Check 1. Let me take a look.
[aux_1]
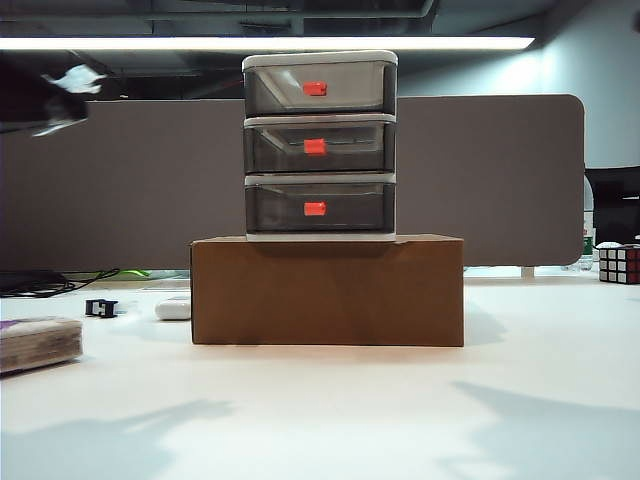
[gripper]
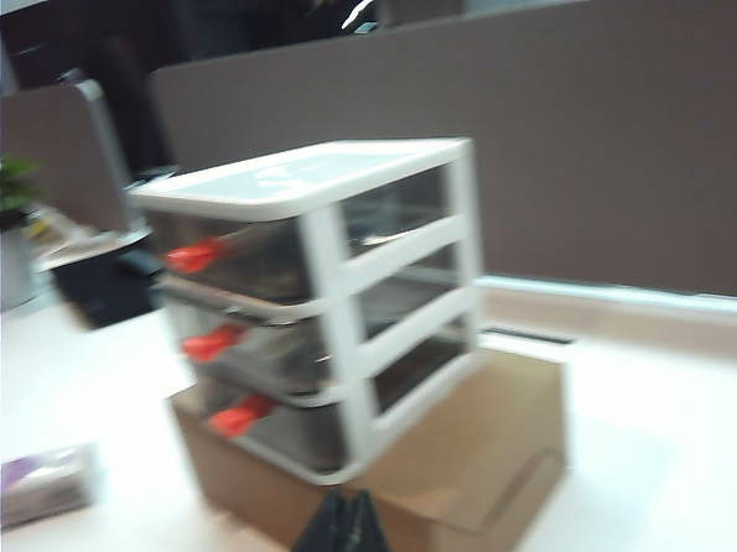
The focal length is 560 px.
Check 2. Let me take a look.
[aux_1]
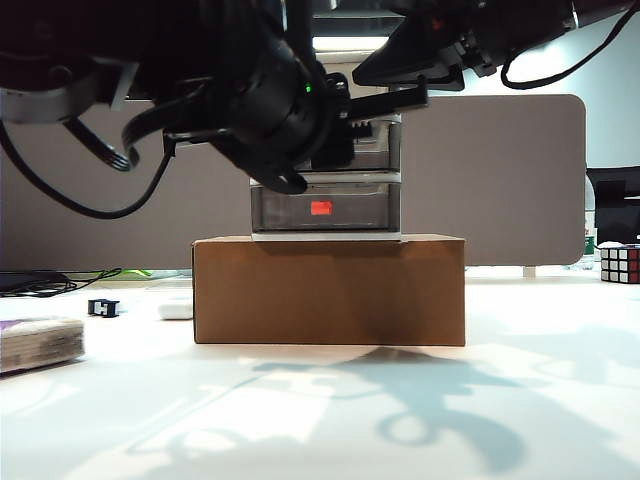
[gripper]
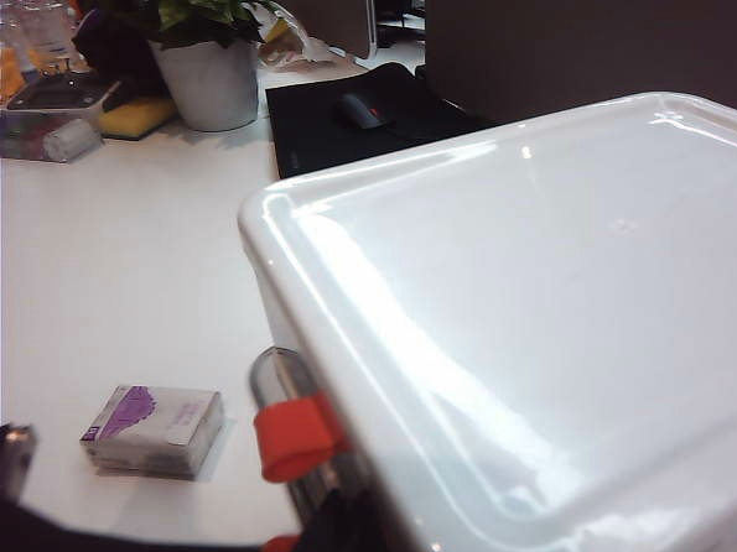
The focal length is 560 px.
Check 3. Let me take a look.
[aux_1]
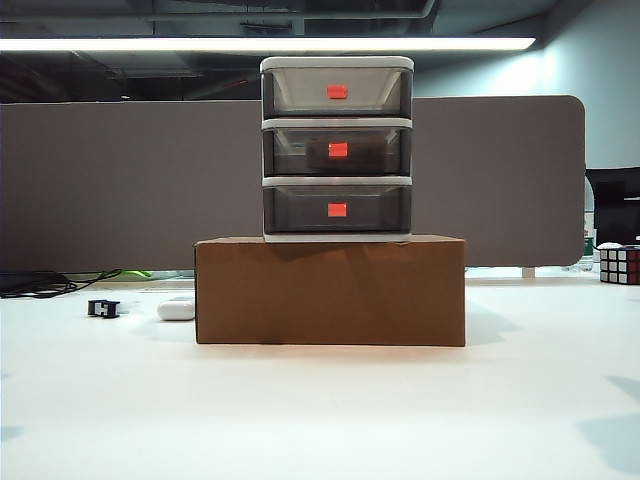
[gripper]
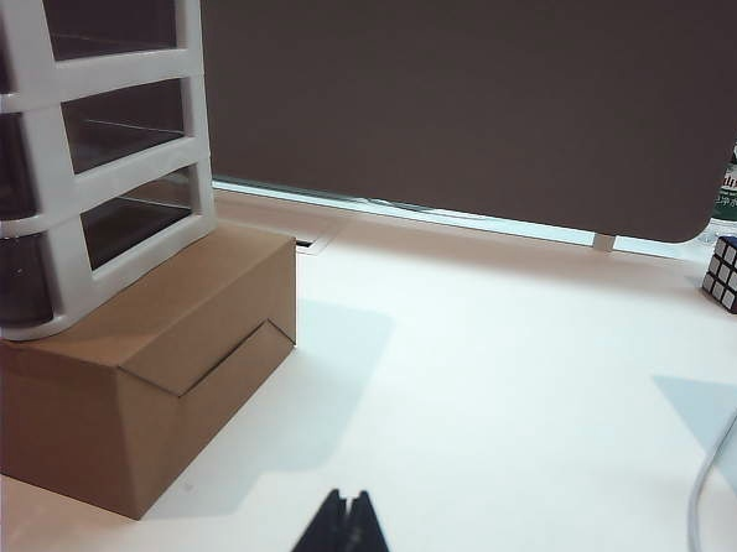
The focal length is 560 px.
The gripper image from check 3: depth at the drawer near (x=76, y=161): 25.5 cm
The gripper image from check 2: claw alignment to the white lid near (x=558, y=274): right 4.1 cm / up 2.2 cm
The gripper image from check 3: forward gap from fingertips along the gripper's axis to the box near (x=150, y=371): 14.2 cm
